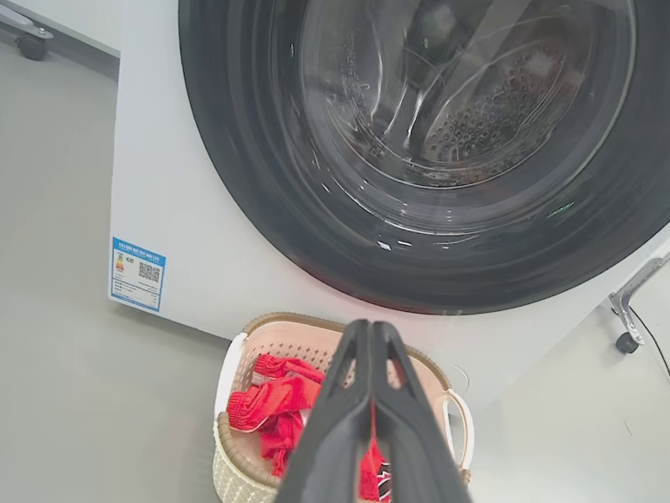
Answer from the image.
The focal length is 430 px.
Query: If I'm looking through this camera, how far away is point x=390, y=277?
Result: 42.4cm.
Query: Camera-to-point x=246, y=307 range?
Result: 52.2cm.
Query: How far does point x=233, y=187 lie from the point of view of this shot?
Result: 39.7cm.
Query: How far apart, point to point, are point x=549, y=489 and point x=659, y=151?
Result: 52.3cm.
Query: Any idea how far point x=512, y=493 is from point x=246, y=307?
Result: 45.1cm.
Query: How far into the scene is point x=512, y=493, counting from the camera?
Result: 57.3cm.
